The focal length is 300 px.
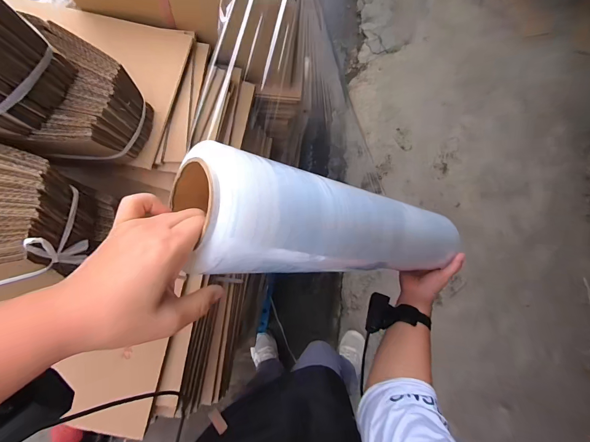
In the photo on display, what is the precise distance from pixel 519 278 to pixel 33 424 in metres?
1.50

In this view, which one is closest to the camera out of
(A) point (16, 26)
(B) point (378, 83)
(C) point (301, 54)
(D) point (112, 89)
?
(A) point (16, 26)

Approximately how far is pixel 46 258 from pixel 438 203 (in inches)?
51.23

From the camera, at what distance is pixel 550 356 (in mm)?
1165

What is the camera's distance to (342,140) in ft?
4.37

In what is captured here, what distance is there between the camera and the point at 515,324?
3.932ft

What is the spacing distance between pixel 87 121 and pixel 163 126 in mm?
115

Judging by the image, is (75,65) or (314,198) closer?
(314,198)

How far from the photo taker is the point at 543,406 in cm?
112.9

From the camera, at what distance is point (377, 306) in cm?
55.5

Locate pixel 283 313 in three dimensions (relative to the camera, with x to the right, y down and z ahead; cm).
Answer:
(-4.8, 38.0, 123.6)

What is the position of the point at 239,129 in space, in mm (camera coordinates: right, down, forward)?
(-99, -163, 533)

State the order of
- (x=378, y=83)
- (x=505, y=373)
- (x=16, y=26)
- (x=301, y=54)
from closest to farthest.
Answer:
(x=16, y=26), (x=301, y=54), (x=505, y=373), (x=378, y=83)

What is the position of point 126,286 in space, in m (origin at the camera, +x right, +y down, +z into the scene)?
(-0.108, 0.042, 0.193)

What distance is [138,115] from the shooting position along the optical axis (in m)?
0.39

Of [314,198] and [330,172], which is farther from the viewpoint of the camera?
[330,172]

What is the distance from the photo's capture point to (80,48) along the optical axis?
0.34m

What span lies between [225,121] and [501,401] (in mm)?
1410

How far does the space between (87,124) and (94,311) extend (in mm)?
237

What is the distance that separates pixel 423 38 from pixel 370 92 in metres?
0.41

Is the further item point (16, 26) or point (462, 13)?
point (462, 13)

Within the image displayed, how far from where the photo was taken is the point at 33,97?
0.31 m

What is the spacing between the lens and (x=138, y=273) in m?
0.20
